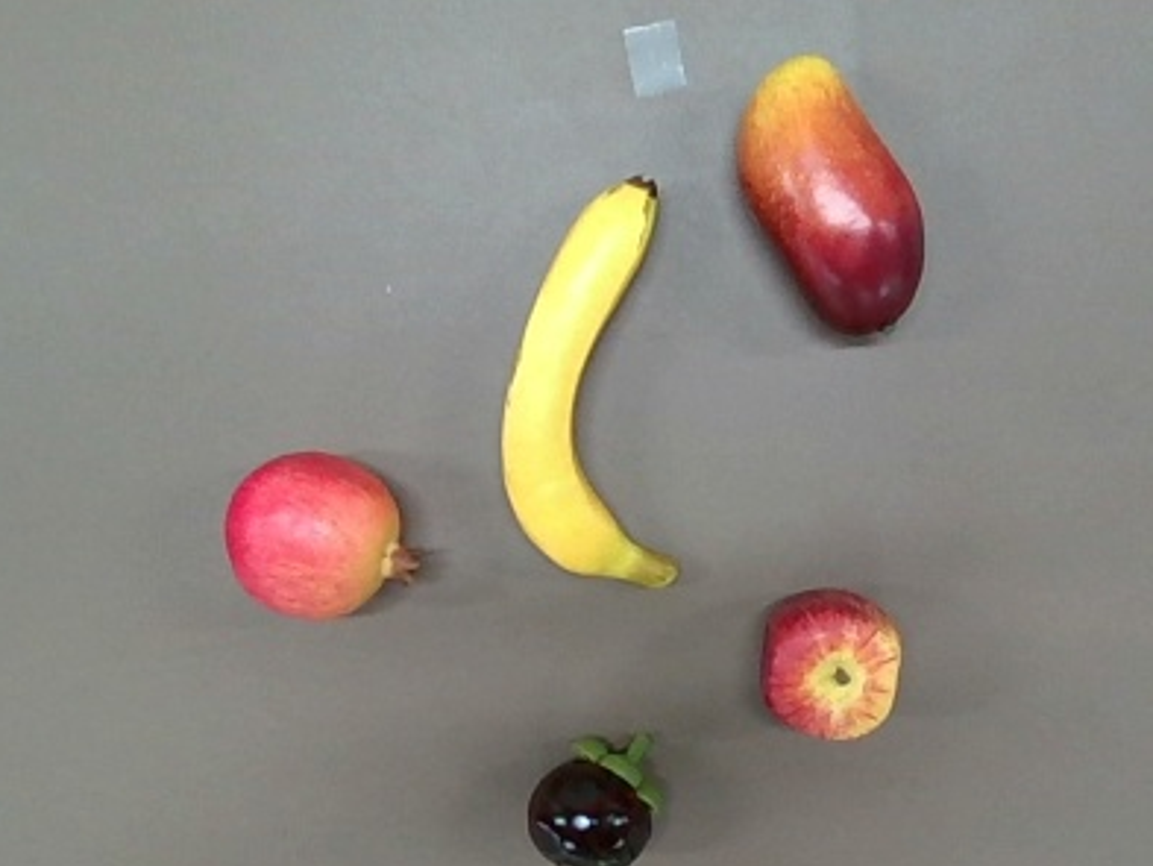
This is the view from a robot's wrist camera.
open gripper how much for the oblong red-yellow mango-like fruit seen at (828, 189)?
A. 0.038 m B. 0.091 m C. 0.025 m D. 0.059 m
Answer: D.
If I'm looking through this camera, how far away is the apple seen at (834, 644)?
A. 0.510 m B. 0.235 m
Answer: A.
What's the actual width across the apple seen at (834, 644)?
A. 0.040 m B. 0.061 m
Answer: B.
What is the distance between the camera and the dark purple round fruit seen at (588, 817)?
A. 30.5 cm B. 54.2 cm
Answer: B.
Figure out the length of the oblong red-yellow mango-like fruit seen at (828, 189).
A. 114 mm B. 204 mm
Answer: A.
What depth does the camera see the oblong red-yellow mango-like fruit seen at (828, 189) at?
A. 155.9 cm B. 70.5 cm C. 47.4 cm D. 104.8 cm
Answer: C.
